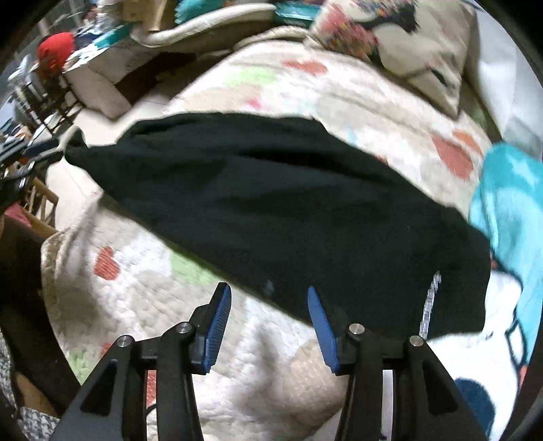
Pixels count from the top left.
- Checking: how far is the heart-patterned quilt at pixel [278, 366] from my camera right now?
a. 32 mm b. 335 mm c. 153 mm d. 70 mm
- c. 153 mm
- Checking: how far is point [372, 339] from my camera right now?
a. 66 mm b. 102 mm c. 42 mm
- a. 66 mm
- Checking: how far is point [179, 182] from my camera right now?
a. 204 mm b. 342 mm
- a. 204 mm
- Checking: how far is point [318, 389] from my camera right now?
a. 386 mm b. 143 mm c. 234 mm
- b. 143 mm
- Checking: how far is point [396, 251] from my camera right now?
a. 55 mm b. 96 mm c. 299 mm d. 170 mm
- d. 170 mm
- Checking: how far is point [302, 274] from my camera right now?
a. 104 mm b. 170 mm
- b. 170 mm
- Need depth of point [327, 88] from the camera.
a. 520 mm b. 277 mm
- b. 277 mm
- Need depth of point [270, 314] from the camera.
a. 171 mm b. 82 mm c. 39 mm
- a. 171 mm
